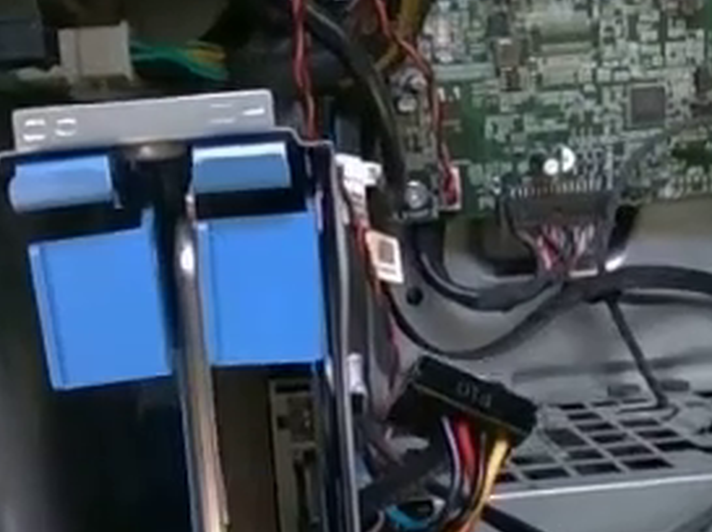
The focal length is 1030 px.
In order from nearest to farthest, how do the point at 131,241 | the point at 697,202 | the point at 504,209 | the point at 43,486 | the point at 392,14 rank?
the point at 131,241 → the point at 43,486 → the point at 392,14 → the point at 504,209 → the point at 697,202

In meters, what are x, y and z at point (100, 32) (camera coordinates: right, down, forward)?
(-0.056, -0.051, 0.229)

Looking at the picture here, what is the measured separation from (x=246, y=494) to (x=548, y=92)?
181 mm

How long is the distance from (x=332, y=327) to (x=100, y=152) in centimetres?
5.1

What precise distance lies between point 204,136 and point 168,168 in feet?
0.040

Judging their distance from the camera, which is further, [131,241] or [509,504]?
[509,504]

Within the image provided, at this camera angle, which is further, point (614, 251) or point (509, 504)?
point (614, 251)

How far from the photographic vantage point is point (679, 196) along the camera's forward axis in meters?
0.333

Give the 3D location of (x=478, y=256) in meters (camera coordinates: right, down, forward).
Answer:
(0.039, -0.002, 0.336)

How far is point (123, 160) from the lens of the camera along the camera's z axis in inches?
7.26

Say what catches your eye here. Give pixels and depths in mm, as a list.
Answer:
- blue-framed silver disk (228, 530): 193 mm

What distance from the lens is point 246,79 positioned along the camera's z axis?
0.262m

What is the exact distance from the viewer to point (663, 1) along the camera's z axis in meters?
0.326

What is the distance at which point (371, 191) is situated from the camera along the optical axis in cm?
28.1

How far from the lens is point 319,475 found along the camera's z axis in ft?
0.629

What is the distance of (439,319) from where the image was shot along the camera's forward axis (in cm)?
33.9

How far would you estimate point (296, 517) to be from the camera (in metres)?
0.192

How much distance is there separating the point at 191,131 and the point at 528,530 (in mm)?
113
